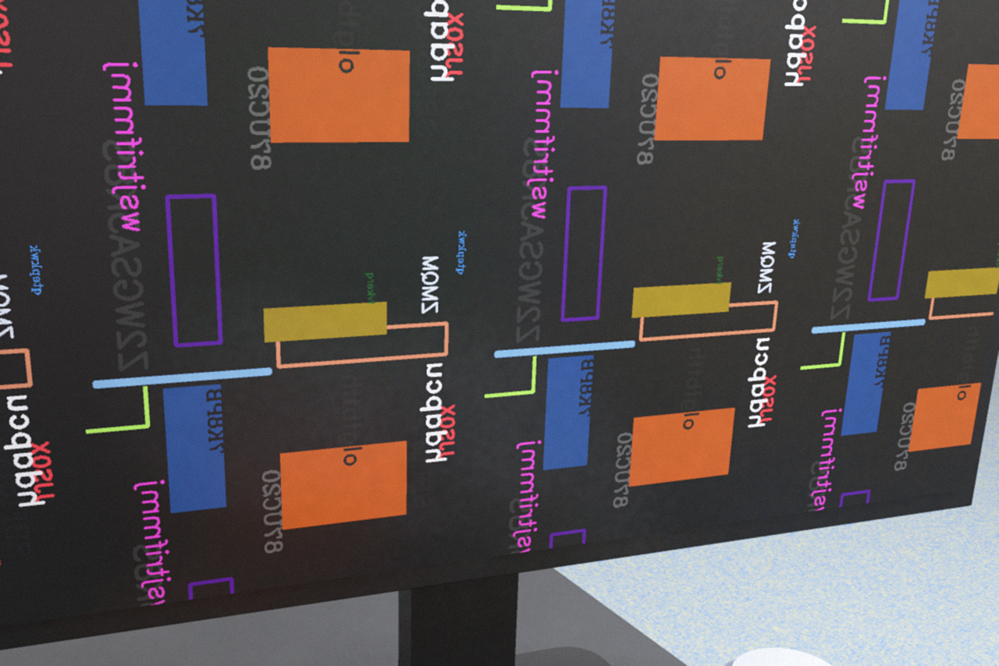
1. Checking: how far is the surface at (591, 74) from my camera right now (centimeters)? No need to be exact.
45 centimetres
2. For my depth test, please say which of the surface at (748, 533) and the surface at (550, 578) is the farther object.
the surface at (550, 578)
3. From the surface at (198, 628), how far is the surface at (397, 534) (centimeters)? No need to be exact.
25 centimetres
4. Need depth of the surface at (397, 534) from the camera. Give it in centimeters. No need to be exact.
48 centimetres
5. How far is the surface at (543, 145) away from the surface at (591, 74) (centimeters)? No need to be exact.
4 centimetres
